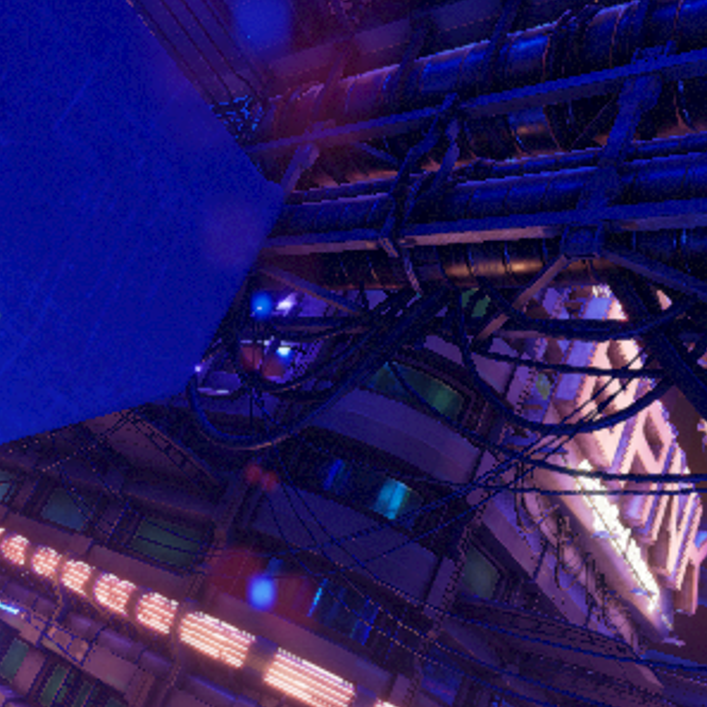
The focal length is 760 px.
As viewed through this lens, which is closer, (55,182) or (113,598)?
(55,182)

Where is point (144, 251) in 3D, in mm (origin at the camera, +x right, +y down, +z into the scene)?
(-2143, -1004, 7606)

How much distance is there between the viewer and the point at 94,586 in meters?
18.7

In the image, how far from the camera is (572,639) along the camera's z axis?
57.2 feet

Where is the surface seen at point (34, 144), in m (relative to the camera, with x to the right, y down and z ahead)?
(-2.84, -1.83, 6.64)

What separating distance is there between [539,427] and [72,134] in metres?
5.68

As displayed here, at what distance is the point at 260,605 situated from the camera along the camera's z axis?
1726 cm

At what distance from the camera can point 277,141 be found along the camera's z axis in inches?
510

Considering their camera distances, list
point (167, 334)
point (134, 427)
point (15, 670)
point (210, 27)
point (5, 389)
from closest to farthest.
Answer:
point (5, 389) → point (167, 334) → point (210, 27) → point (134, 427) → point (15, 670)

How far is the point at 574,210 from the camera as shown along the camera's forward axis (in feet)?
28.3

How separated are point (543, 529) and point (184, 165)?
58.4 feet

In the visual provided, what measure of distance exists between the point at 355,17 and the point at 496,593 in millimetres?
16096

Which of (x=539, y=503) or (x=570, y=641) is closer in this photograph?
(x=570, y=641)

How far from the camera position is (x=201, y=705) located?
15.9 meters

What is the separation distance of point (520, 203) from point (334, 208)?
297cm

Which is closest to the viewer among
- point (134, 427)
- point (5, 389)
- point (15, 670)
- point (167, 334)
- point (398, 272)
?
point (5, 389)

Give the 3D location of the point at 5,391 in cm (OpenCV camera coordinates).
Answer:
(-311, 35, 645)

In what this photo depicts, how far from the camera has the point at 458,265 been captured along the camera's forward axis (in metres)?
10.2

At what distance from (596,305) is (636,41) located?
40.1 feet

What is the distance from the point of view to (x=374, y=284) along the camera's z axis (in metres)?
11.3

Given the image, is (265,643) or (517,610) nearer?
(265,643)

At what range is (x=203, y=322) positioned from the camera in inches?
325

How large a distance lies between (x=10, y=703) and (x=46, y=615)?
8.34ft
